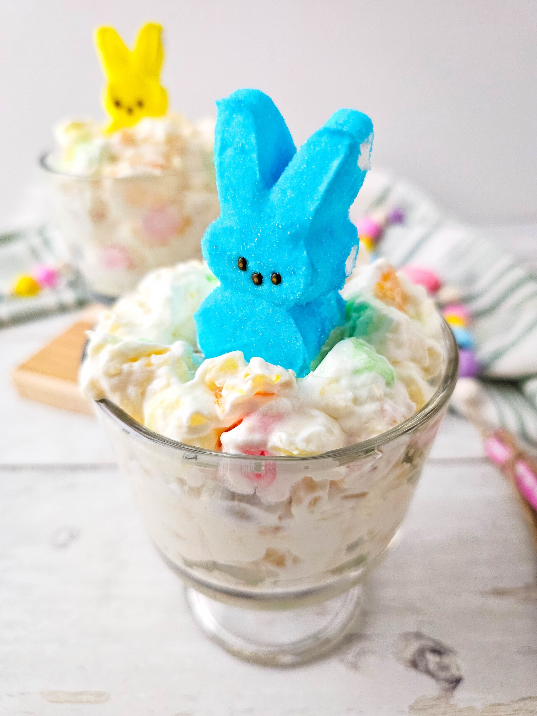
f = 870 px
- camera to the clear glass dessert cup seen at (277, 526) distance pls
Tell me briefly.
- The depth is 23 centimeters.
